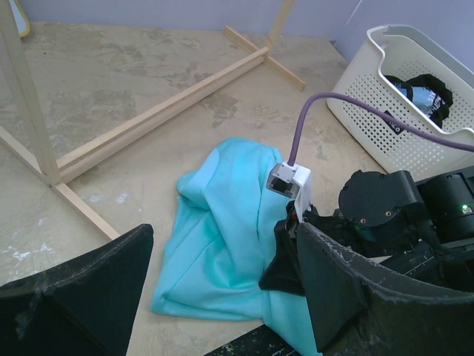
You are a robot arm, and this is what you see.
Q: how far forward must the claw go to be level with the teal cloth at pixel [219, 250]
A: ~11.8 cm
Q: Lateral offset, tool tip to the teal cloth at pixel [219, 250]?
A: 2.0 cm left
